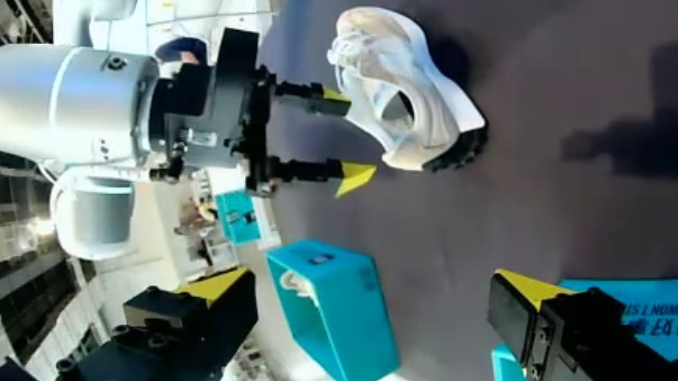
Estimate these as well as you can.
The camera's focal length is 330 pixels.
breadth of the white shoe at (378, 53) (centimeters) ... 13.3
